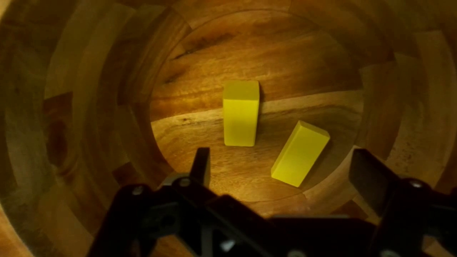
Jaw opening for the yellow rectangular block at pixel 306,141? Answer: About 3.0 cm.
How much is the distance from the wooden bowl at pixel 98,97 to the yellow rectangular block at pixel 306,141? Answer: roughly 17.1 cm
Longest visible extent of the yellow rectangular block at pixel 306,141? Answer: Best guess, 6.1 cm.
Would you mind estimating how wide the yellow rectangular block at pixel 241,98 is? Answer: Just about 2.9 cm.
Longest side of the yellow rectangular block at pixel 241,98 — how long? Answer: It comes to about 6.2 cm.
